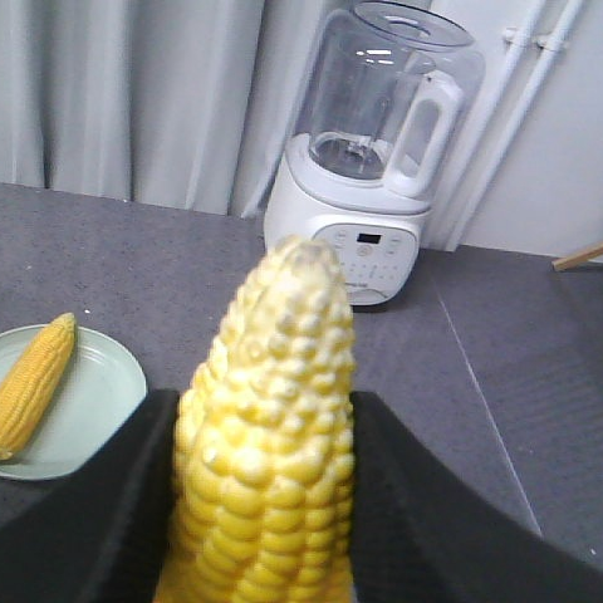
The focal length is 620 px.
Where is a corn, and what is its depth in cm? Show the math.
Position in the image: (9, 417)
Endpoints: (8, 373), (49, 400)
Apparent size = sqrt((49 - 8)**2 + (400 - 373)**2) = 49 px
Physical size ~ 4.6 cm
Distance = focal length * physical size / apparent size = 620 * 4.6 / 49 = 58.2 cm
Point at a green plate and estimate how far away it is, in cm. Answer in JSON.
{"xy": [102, 388], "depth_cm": 64.9}
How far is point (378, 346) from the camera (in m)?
0.806
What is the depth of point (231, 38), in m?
0.791
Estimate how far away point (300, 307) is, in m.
0.101
